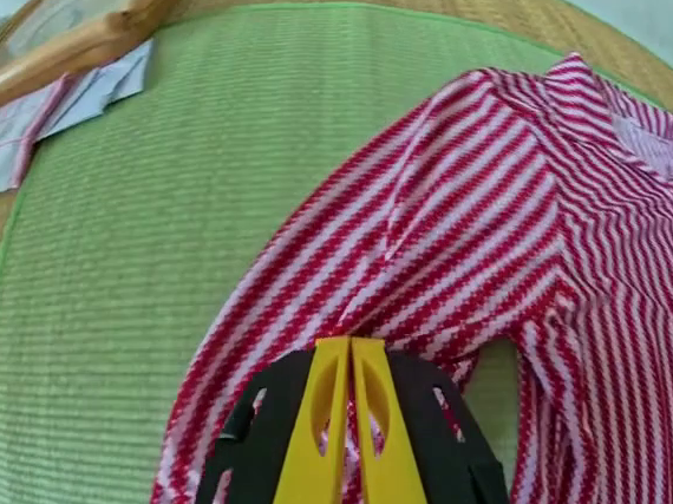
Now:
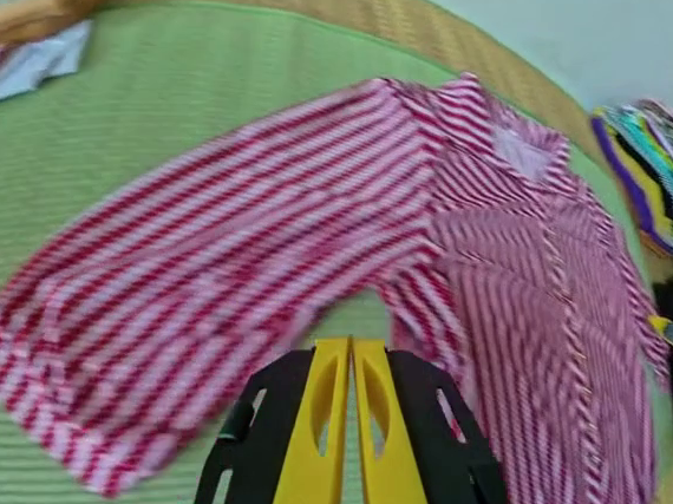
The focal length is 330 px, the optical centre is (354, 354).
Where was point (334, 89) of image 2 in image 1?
[433, 82]
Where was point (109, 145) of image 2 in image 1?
[189, 167]
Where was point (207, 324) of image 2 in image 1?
hidden
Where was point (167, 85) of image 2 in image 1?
[246, 96]
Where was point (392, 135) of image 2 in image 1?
[503, 135]
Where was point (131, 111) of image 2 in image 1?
[210, 128]
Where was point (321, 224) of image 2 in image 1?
[436, 244]
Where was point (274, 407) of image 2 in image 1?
on the gripper
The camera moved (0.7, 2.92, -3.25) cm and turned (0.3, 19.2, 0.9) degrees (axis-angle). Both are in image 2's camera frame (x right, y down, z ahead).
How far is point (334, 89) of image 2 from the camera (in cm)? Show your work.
In image 1: (433, 82)
Lens distortion: too large to triangulate
Depth ≈ 28.4 cm
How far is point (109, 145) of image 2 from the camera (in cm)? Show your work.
In image 1: (189, 167)
Lens distortion: too large to triangulate
Depth ≈ 18.9 cm
